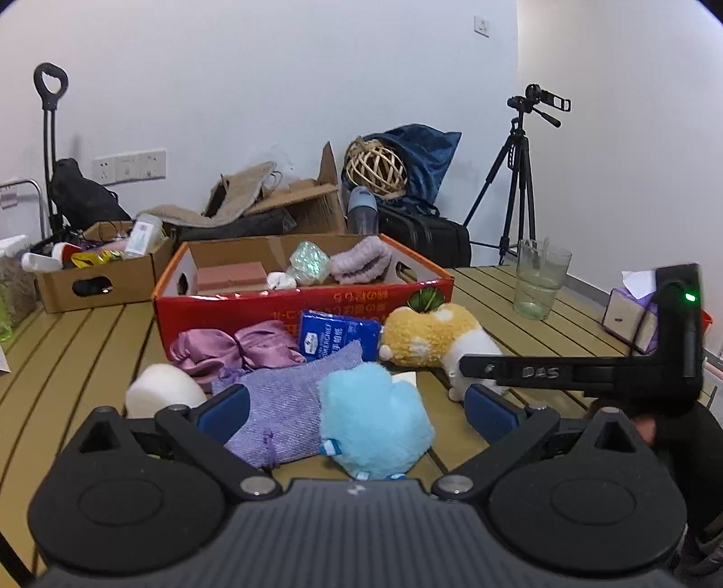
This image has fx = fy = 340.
What distance separates the surface at (413, 297) from the camera in centimeters? Number only.
Answer:
36.8
Next: the surface at (584, 244) or the surface at (199, 225), which is closer to the camera?
Answer:
surface at (199, 225)
The surface at (100, 124) and the surface at (541, 210): which is further from the camera?
Answer:
surface at (541, 210)
